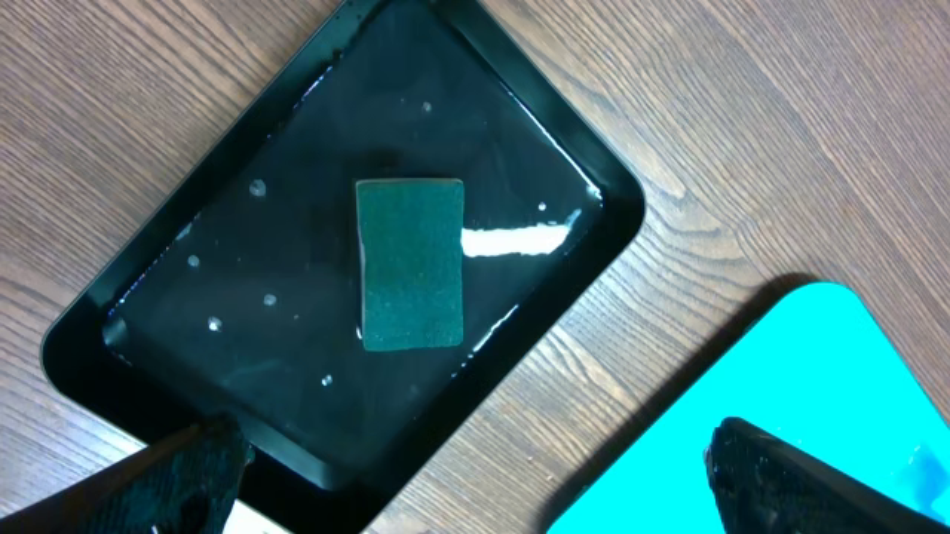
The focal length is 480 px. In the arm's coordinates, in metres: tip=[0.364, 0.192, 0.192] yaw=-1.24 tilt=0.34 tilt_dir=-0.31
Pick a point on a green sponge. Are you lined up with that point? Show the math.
Green sponge: pixel (407, 208)
Spot straight below the gripper: (410, 275)
Offset right in the picture ≈ -0.001 m
Offset up in the picture ≈ 0.035 m
Picture right, in the arm's axes = (cos(yaw), sin(yaw)) = (cos(-1.24), sin(-1.24)) = (0.325, -0.946)
Picture up, in the arm's axes = (-sin(yaw), cos(yaw)) = (0.946, 0.325)
Move = offset right · picture right + offset up · picture up = -0.001 · (0.325, -0.946) + 0.035 · (0.946, 0.325) = (0.033, 0.012) m
Goal = tip + move = (0.364, 0.192) + (0.033, 0.012) = (0.397, 0.204) m
Length of the move = √(0.033² + 0.012²) = 0.035 m
Lined up (within 0.02 m)? 0.035 ≥ 0.02, so no
